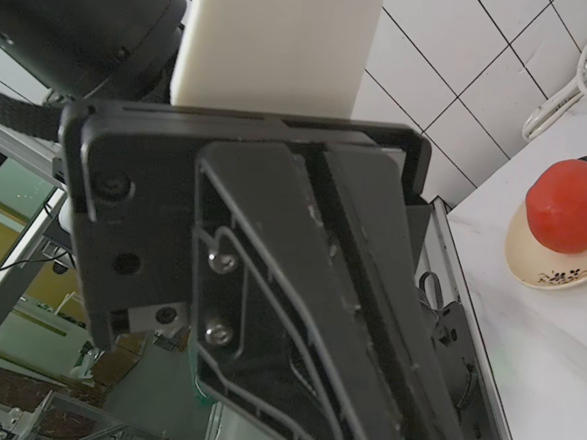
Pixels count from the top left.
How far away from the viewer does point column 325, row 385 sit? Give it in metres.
0.082 m
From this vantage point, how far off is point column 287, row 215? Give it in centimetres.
10.0 cm
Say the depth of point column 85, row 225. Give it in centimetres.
11.6 cm
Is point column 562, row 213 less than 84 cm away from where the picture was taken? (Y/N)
Y
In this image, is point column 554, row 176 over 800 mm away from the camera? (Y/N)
N
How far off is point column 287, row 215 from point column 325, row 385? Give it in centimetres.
3.4 cm
